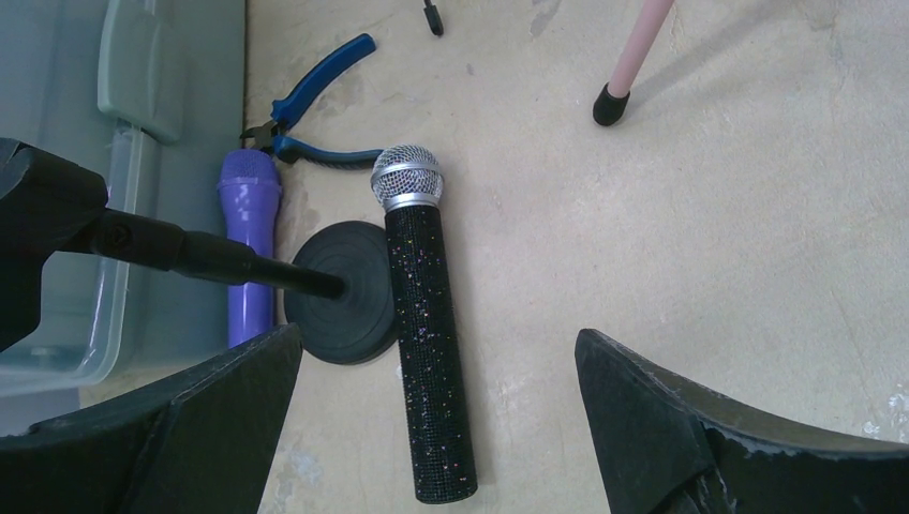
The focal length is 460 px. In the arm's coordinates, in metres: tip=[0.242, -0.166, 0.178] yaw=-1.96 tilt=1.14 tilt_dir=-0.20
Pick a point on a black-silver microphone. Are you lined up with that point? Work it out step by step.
Black-silver microphone: pixel (405, 179)
Spot straight below the gripper: (543, 359)
Offset right in the image ~ -0.077 m
Offset up in the image ~ 0.117 m
Image right, in the arm's axes = (cos(yaw), sin(yaw)) = (cos(-1.96), sin(-1.96)) = (-0.379, -0.925)
Image up, in the arm's axes = (-sin(yaw), cos(yaw)) = (0.925, -0.379)
Move = offset right * image right + offset up * image up = -0.077 * (-0.379, -0.925) + 0.117 * (0.925, -0.379) = (0.137, 0.027) m
New position = tip + move = (0.242, -0.166) + (0.137, 0.027) = (0.379, -0.139) m
Length of the move = sqrt(0.137**2 + 0.027**2) = 0.140 m
Lined up (within 0.02 m)? 0.140 >= 0.02, so no
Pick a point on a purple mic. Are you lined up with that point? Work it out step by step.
Purple mic: pixel (248, 186)
Spot straight below the gripper: (543, 359)
Offset right in the image ~ -0.218 m
Offset up in the image ~ 0.133 m
Image right, in the arm's axes = (cos(yaw), sin(yaw)) = (cos(-1.96), sin(-1.96)) = (-0.379, -0.925)
Image up, in the arm's axes = (-sin(yaw), cos(yaw)) = (0.925, -0.379)
Move = offset right * image right + offset up * image up = -0.218 * (-0.379, -0.925) + 0.133 * (0.925, -0.379) = (0.206, 0.151) m
New position = tip + move = (0.242, -0.166) + (0.206, 0.151) = (0.448, -0.015) m
Length of the move = sqrt(0.206**2 + 0.151**2) = 0.255 m
Lined up (within 0.02 m)? 0.255 >= 0.02, so no
